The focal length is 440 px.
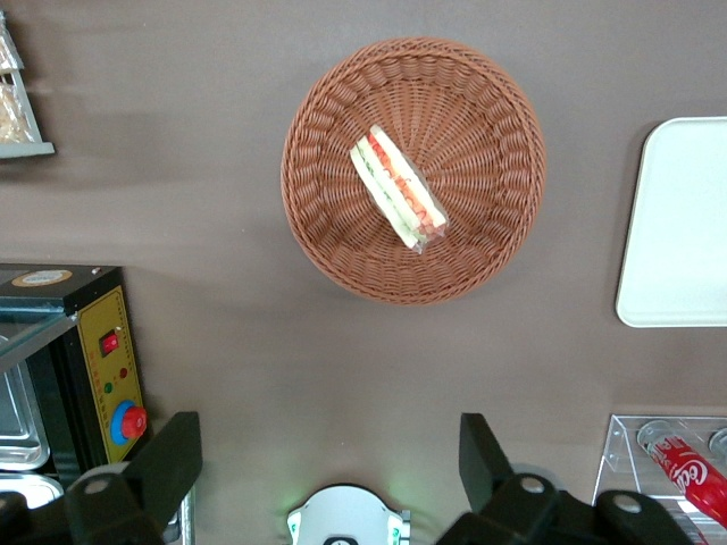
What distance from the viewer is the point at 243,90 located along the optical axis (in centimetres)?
51.3

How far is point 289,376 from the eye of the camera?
2.104 feet

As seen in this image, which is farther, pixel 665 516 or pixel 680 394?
pixel 680 394

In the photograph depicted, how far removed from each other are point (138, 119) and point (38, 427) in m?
0.402

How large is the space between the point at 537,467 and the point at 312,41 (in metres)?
0.676

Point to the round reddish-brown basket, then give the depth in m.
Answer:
(329, 226), 0.550 m

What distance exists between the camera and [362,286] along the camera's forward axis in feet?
1.761

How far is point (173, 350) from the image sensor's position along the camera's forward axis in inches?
24.87

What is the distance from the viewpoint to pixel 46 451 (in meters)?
0.557

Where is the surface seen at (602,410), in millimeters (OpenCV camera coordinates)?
(347, 195, 645)

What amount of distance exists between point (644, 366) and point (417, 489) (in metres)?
0.388

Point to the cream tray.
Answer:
[682,226]

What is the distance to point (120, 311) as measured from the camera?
58.4 centimetres

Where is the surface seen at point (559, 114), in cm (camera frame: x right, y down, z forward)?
(22.5, -19.2, 51.2)

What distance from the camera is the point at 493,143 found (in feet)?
1.686

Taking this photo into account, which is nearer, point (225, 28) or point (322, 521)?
point (225, 28)

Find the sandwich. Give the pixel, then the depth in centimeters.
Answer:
(397,191), 45.7 centimeters

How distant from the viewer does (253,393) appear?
2.142 feet

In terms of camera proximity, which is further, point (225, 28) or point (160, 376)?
point (160, 376)

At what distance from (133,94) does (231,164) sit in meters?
0.135
